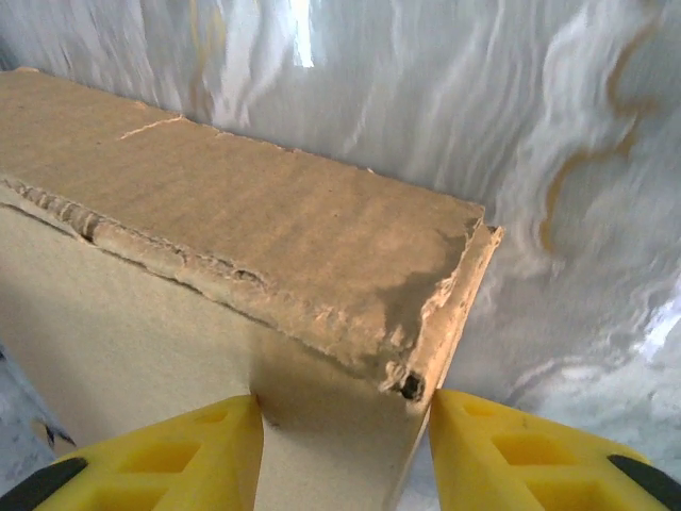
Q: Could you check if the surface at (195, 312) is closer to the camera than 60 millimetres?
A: No
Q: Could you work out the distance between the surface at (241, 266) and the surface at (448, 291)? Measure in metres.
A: Straight line: 0.038 metres.
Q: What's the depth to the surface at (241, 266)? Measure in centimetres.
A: That's 7.6 centimetres.
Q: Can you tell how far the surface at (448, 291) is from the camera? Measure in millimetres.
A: That's 75 millimetres.
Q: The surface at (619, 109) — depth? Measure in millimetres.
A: 75 millimetres or so.
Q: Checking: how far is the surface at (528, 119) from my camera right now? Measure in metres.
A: I'd estimate 0.083 metres.
